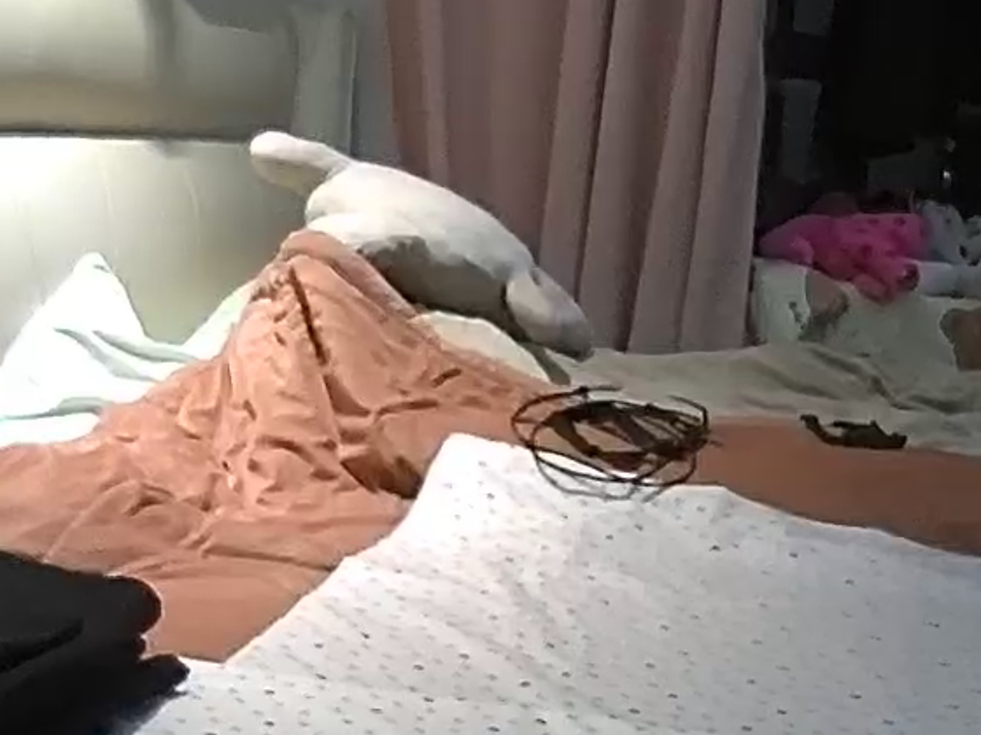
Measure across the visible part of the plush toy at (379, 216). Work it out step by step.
Real size ≈ 62.7 cm
Opposite edges: (250, 143), (593, 338)
Size in the image = √((593 - 250)² + (338 - 143)²) = 395 px
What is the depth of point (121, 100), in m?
1.454
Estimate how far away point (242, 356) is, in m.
1.361
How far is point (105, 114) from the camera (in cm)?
143.0
